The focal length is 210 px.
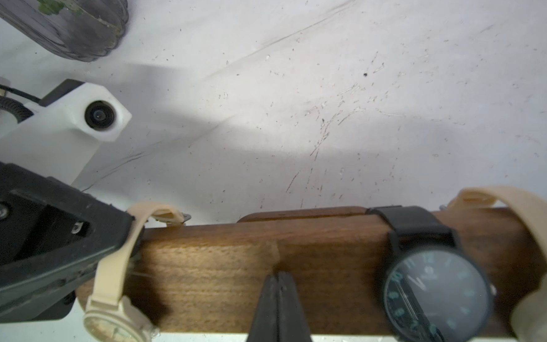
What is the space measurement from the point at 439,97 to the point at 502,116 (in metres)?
0.048

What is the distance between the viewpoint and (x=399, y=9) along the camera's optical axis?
0.187 meters

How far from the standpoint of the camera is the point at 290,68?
0.198 meters

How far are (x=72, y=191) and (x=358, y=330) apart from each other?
15.2 centimetres

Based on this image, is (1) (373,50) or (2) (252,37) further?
(2) (252,37)

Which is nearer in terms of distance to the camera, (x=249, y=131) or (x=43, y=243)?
(x=43, y=243)

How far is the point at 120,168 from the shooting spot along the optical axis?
8.58 inches

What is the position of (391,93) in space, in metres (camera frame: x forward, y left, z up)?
(0.180, -0.103, 0.064)

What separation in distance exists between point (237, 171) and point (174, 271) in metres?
0.103

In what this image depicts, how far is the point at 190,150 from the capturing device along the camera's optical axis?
0.206 metres

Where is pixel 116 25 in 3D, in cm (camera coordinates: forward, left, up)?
(22.4, 16.9, 14.6)

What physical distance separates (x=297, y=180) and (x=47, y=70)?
12.78 inches

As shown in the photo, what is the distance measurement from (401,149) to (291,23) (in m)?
0.152

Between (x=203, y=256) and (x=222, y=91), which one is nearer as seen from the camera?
(x=203, y=256)

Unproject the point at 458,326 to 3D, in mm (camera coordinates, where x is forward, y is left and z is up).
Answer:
(77, -68, -53)

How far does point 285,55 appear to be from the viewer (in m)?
0.200

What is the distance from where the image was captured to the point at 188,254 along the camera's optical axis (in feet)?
0.342

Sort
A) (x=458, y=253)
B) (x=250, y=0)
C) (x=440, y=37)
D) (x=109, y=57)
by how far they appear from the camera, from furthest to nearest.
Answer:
(x=109, y=57) > (x=250, y=0) > (x=440, y=37) > (x=458, y=253)

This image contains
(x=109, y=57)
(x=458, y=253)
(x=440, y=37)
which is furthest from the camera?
(x=109, y=57)

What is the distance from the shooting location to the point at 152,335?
0.108 meters

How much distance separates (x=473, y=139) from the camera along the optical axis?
166mm

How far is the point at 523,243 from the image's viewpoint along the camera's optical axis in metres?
0.083
